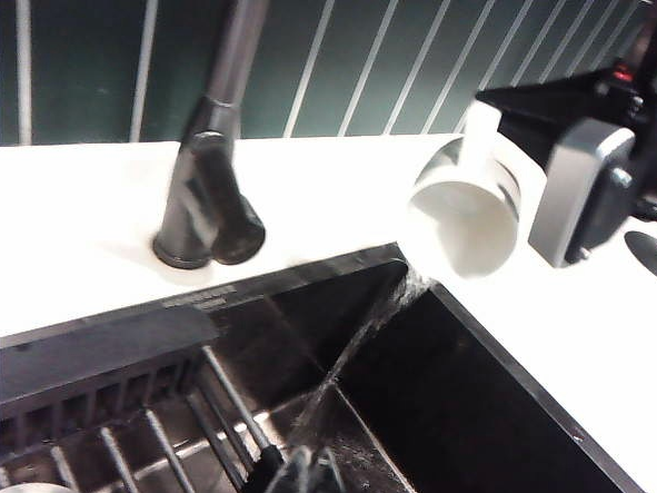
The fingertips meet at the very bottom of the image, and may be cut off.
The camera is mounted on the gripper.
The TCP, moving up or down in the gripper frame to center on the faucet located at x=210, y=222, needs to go 5.7 centimetres down.
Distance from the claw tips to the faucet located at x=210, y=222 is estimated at 26.7 centimetres.
